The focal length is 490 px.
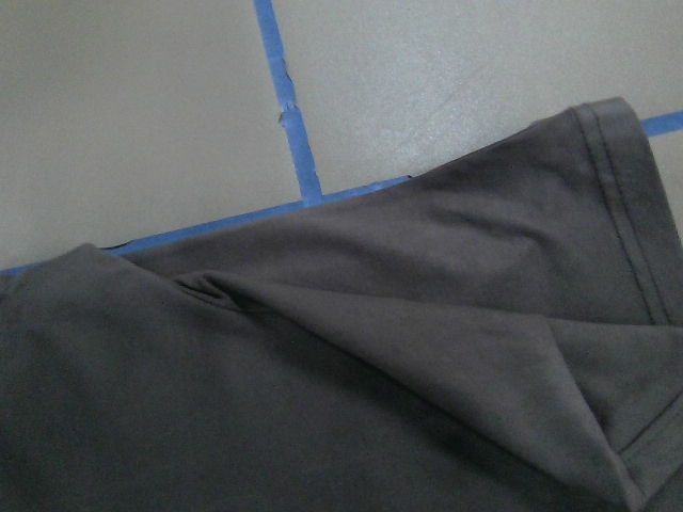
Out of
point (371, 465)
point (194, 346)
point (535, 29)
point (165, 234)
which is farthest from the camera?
point (535, 29)

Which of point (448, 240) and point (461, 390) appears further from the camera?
point (448, 240)

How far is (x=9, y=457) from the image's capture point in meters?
0.199

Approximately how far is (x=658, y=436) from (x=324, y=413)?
0.423 ft

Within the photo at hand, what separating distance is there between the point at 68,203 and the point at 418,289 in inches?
6.93

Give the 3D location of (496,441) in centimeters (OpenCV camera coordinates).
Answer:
(5.9, 7.2, 19.1)

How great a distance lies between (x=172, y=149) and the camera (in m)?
0.252

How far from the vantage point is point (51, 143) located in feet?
0.847

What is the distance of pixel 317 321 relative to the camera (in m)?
0.211

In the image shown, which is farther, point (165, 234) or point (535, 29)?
point (535, 29)

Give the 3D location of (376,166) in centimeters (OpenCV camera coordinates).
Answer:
(1.6, -4.3, 24.1)

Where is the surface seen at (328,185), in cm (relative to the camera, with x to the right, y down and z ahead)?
(-0.7, -3.4, 23.9)

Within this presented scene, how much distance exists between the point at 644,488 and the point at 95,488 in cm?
20.9

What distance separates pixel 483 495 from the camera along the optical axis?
7.26 inches

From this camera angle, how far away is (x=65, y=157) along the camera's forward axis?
0.835 ft

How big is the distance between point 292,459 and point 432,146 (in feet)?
0.513

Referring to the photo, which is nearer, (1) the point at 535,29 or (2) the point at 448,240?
(2) the point at 448,240

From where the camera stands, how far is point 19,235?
239 millimetres

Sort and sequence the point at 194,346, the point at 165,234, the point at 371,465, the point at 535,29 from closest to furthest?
the point at 371,465 → the point at 194,346 → the point at 165,234 → the point at 535,29

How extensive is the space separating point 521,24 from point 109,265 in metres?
0.247

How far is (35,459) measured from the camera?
0.198 metres

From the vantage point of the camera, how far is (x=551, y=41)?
0.864ft

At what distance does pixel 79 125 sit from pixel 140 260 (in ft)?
0.300
